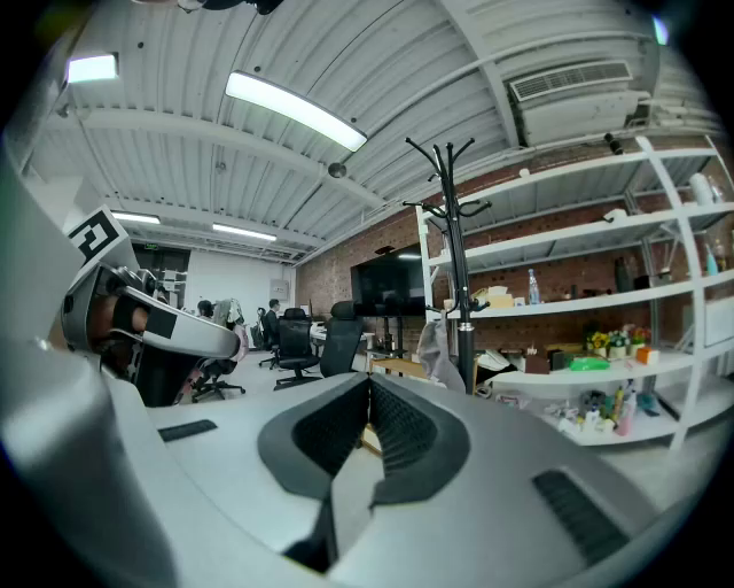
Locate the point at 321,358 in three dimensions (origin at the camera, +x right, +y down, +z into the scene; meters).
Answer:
(-0.413, 0.612, 1.457)

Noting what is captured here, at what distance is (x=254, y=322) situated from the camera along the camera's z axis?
4201mm

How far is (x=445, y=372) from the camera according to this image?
1.568 feet

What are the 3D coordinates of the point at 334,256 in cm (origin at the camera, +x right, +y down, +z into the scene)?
(-70.7, -70.9, 355.1)

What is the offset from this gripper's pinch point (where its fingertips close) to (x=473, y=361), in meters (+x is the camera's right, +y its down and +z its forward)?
(0.337, 0.170, 0.367)

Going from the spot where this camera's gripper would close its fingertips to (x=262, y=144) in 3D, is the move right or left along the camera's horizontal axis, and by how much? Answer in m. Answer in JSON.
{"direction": "left", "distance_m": 1.129}

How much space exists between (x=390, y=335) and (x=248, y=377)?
7.927 ft

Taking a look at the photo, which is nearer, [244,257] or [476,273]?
[476,273]

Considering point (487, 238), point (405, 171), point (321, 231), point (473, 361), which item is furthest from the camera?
point (321, 231)

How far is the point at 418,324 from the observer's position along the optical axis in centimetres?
204.2

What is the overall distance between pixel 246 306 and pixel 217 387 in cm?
312.8

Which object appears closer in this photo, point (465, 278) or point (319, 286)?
point (465, 278)

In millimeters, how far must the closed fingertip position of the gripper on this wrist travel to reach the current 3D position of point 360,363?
2771

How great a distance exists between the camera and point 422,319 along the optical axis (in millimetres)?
2006

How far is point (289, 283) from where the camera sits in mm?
5042

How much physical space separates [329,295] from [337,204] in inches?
69.92

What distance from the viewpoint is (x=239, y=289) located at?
4.026 meters

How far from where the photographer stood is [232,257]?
3966mm

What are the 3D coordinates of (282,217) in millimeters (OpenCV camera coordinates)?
(-1652, -1411, 3010)

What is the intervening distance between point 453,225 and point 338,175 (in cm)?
157.3

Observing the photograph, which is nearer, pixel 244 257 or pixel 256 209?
pixel 256 209

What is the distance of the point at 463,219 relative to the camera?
139.7cm

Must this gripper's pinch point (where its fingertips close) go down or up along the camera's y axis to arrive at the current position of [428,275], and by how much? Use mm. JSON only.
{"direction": "up", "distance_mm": 174}

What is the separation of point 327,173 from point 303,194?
0.753 metres

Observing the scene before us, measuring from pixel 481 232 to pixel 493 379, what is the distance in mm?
1390

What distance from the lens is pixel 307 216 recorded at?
308.4 cm

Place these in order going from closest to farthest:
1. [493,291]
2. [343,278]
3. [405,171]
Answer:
1. [493,291]
2. [405,171]
3. [343,278]
